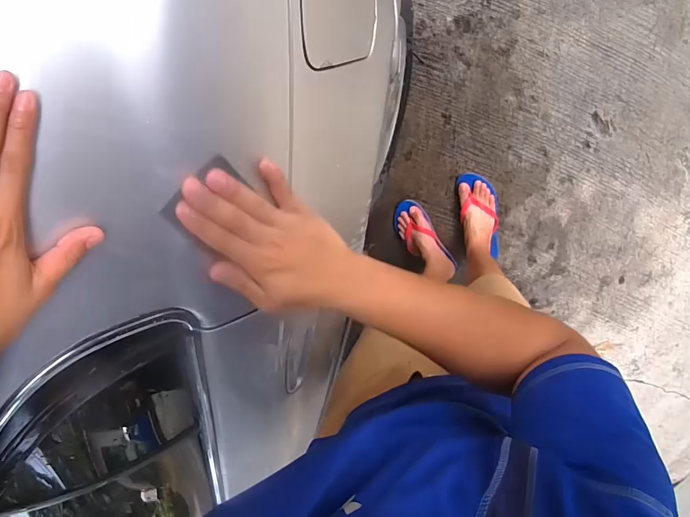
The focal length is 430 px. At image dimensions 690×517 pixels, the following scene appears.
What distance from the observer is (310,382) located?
886mm

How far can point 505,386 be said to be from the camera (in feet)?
1.237

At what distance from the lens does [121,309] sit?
0.329 metres

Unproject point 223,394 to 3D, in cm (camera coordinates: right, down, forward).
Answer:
(-14.8, 17.7, 51.3)

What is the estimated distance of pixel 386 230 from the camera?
1.368m

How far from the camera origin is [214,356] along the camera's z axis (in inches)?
17.95

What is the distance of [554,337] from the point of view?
351 millimetres

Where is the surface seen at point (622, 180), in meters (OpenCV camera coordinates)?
(0.818, -0.190, 1.024)

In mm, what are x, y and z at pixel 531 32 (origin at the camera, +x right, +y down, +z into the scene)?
(518, -544, 913)

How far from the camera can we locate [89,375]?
32.9 cm

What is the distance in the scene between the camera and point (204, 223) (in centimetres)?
32.6

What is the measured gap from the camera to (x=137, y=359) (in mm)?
380
